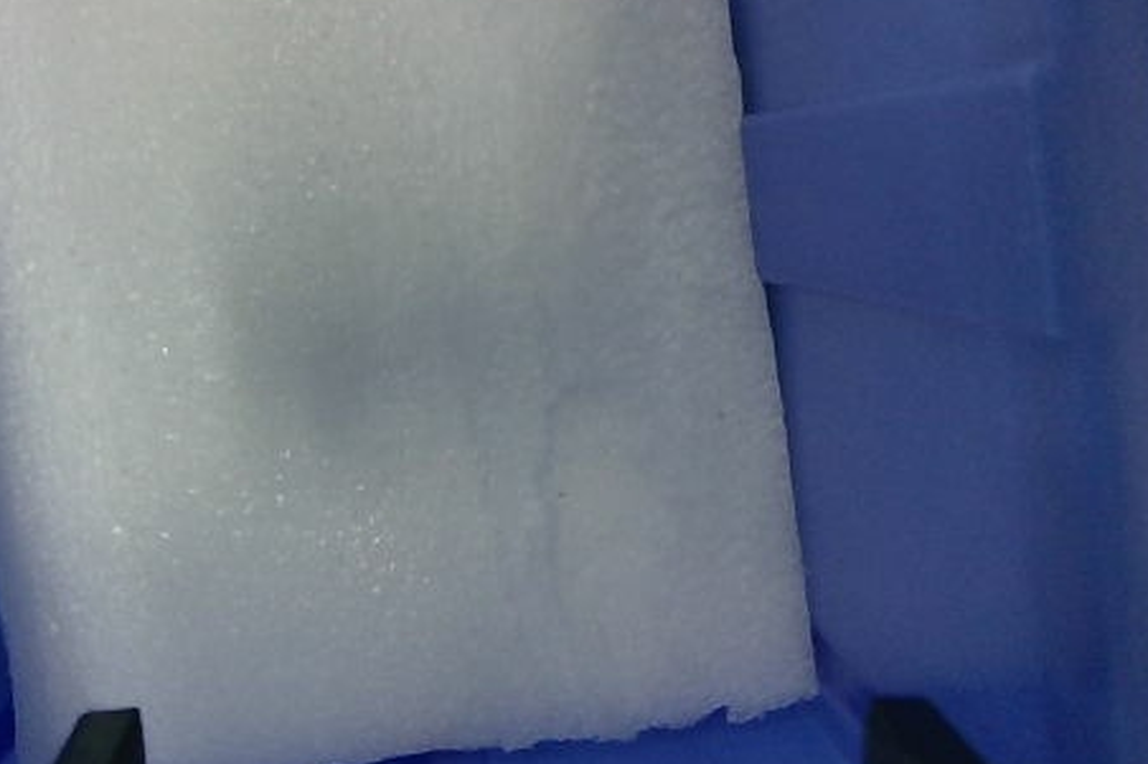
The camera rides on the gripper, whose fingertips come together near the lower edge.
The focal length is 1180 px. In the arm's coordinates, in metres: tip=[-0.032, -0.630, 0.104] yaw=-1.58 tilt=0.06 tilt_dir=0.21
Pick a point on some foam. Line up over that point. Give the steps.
Foam: pixel (303, 21)
Spot straight below the gripper: (473, 576)
Gap right in the image ≈ -0.032 m
Gap up in the image ≈ 0.112 m
Image right, in the arm's axes = (cos(yaw), sin(yaw)) = (cos(-1.58), sin(-1.58)) = (-0.009, -1.000)
Image up, in the arm's axes = (-sin(yaw), cos(yaw)) = (1.000, -0.009)
Move = gap right × image right + gap up × image up = -0.032 × (-0.009, -1.000) + 0.112 × (1.000, -0.009) = (0.112, 0.031) m
Target = tip + move = (-0.032, -0.630) + (0.112, 0.031) = (0.080, -0.599) m
Length of the move = √(0.112² + 0.031²) = 0.116 m
Already lined up (within 0.02 m)? 0.116 ≥ 0.02, so no
